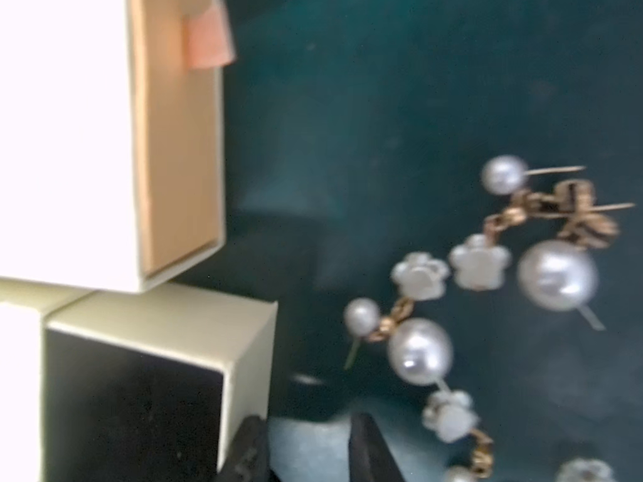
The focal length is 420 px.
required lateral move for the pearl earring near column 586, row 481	Right
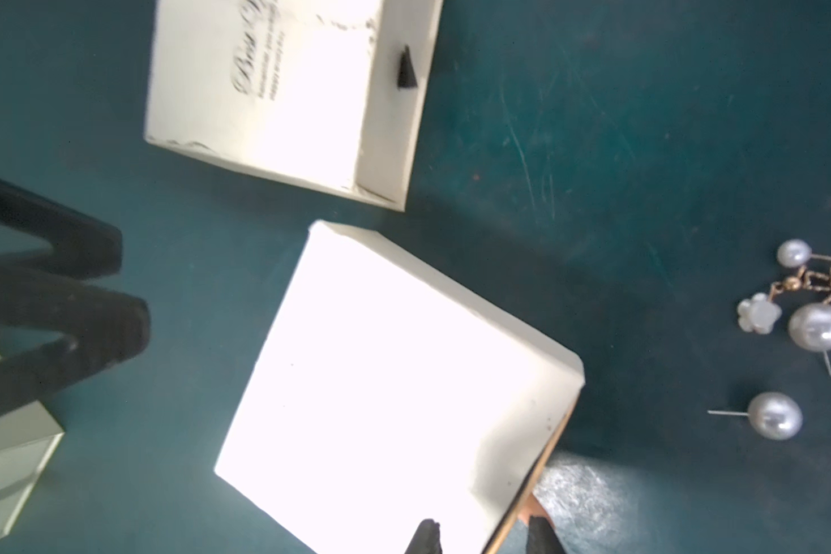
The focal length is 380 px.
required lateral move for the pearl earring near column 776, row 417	Right
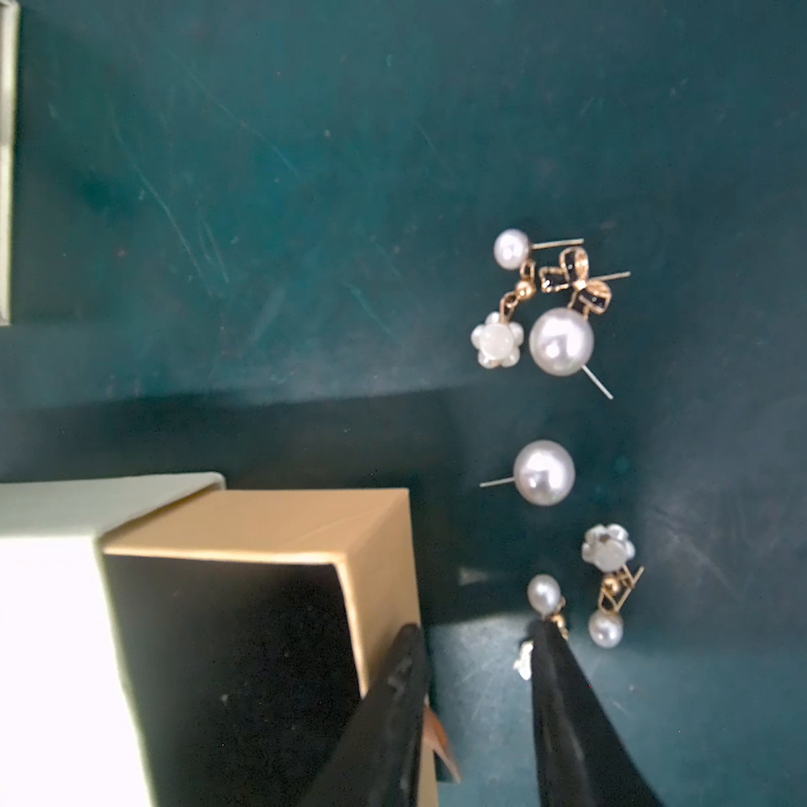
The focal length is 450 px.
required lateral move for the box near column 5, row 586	Left
